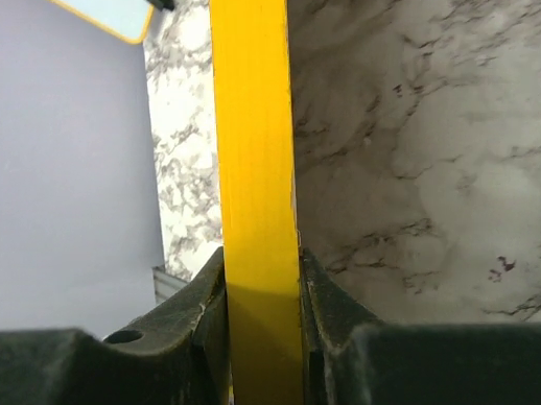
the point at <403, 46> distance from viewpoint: 273 mm.
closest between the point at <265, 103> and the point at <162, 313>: The point at <162, 313>.
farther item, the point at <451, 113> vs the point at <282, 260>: The point at <451, 113>.
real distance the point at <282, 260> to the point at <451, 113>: 189 mm.
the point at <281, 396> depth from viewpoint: 116 mm.
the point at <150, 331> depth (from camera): 76 mm.
